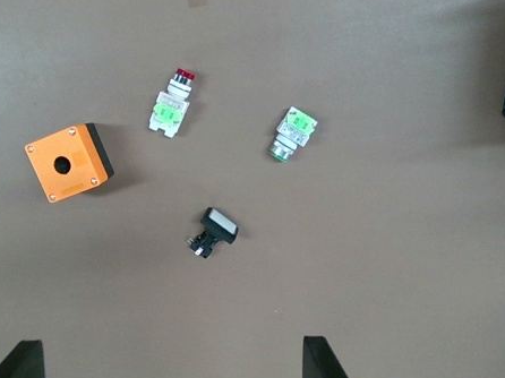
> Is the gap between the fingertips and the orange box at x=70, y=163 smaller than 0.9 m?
yes
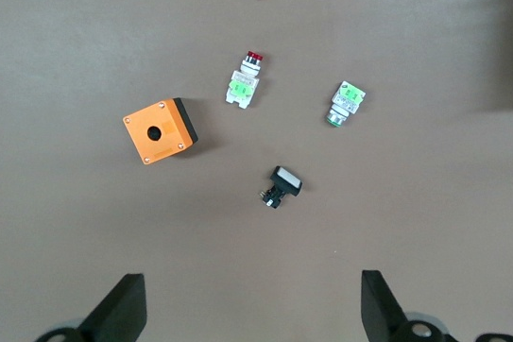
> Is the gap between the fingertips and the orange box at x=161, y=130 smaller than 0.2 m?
no
